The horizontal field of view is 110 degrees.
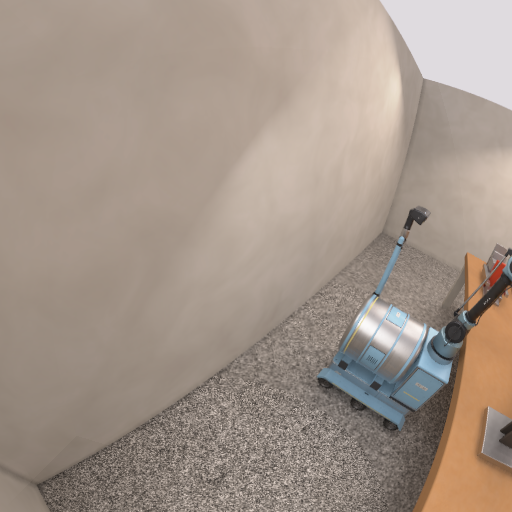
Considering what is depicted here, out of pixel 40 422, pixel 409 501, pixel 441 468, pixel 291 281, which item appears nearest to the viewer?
pixel 441 468

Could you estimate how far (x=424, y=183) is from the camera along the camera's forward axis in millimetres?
3457

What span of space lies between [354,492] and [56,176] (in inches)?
77.50

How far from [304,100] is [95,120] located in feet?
3.156

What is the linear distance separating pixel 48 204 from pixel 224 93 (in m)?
0.653

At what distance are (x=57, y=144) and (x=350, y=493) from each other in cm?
201.0

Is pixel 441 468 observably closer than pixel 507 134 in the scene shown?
Yes

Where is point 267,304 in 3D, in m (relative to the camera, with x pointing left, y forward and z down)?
(-0.080, 1.819, 0.336)

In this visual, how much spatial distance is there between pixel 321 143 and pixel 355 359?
1314mm

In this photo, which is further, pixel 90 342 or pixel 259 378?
pixel 259 378

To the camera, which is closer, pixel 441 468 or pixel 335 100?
pixel 441 468

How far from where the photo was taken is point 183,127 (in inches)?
29.30

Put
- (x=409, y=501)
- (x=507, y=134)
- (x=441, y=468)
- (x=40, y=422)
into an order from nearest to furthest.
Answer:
(x=441, y=468) → (x=40, y=422) → (x=409, y=501) → (x=507, y=134)

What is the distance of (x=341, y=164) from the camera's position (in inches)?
68.82

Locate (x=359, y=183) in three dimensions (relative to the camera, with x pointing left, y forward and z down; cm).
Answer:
(-93.7, 222.3, -65.7)

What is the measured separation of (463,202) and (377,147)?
7.118 ft

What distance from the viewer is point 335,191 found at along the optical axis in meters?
1.867

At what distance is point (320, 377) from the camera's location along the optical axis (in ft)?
5.335

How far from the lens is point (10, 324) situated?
0.530 meters

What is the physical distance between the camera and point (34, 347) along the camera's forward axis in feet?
2.030

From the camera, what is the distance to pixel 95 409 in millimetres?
937

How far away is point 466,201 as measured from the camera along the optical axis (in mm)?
3070

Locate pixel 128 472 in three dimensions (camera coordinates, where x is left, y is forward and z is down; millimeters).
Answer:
(704, 1001, 1195)
